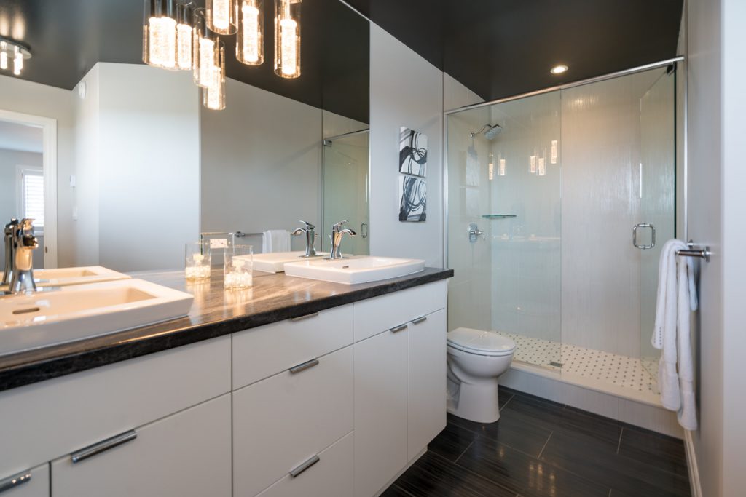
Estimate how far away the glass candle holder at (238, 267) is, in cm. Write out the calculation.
Opposite edges: (238, 245), (238, 289)
Actual size ≈ 17.5 cm
Size in pixels = 289 − 245 = 44 px
Focal length ≈ 350 px
Depth = focal length × actual size / size in pixels = 350 × 17.5 / 44 = 139.2 cm
